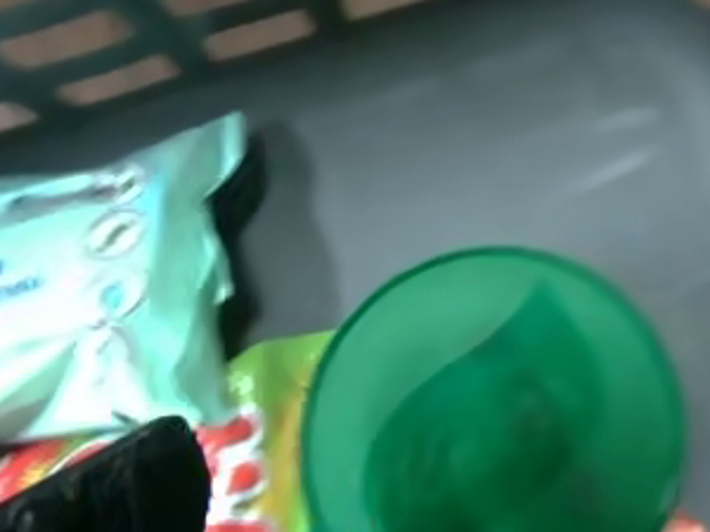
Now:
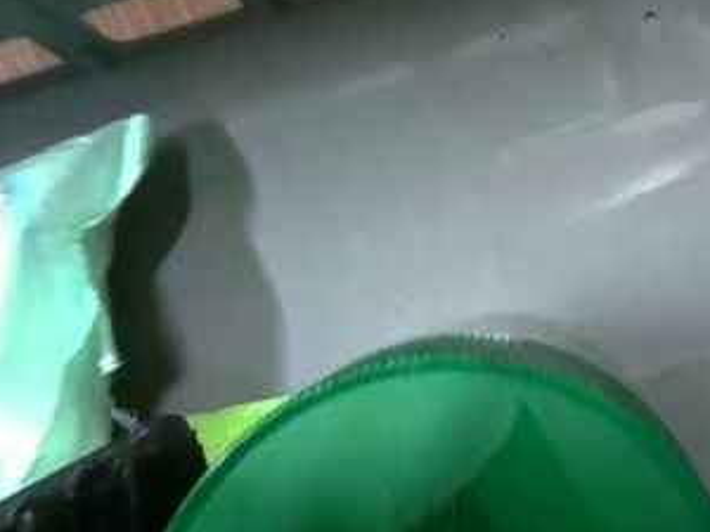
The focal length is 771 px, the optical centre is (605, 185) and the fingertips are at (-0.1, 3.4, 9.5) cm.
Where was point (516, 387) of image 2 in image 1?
[535, 266]
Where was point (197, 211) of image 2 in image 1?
[272, 190]
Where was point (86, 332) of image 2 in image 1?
[208, 269]
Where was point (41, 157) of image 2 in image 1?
[170, 142]
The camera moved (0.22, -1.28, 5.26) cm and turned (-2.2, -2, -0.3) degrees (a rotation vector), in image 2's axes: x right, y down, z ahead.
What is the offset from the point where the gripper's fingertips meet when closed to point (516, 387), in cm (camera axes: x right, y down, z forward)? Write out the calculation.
Same point in image 1: (535, 266)
Lens distortion: small
Corrected for the turn = (535, 266) rotated by (2.2, 2, 0.3) degrees = (562, 236)
Disparity in y = 236 − 387 = -151 px
Pixels from centre = 236 − 185 = 51 px
Depth = (focal length × move down − pixels from centre × move ahead) / disparity = (771 × (-1.28) − 51 × 5.26) / (-151) = (-986.88 − 268.26) / (-151) = -1255.14 / (-151) = 8.3 cm
Right of the camera = (x − centre x) × depth / focal length = (516 − 605) × 8.3 / 771 = -1.0 cm
Down from the camera = (y − centre y) × depth / focal length = (387 − 185) × 8.3 / 771 = 2.2 cm
Offset = (right, down, depth) − fingertips = (-1.0, 2.2, 8.3) − (-0.1, 3.4, 9.5) = (-0.9, -1.2, -1.2) cm
Between the fingers? maybe
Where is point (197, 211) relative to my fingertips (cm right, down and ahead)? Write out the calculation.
Same point in image 1: (272, 190)
Lens distortion: small
Corrected for the turn = (272, 190) rotated by (2.2, 2, 0.3) degrees = (303, 159)
Disparity in x = 303 − 197 = 106 px
Pixels from centre = 303 − 605 = -302 px
Depth = (focal length × move right − pixels from centre × move ahead) / disparity = (771 × 0.22 − (-302) × 5.26) / 106 = (169.62 − (-1588.52)) / 106 = 1758.14 / 106 = 16.6 cm
Right of the camera = (x − centre x) × depth / focal length = (197 − 605) × 16.6 / 771 = -8.8 cm
Down from the camera = (y − centre y) × depth / focal length = (211 − 185) × 16.6 / 771 = 0.6 cm
Offset = (right, down, depth) − fingertips = (-8.8, 0.6, 16.6) − (-0.1, 3.4, 9.5) = (-8.7, -2.8, 7.1) cm
Between the fingers? no
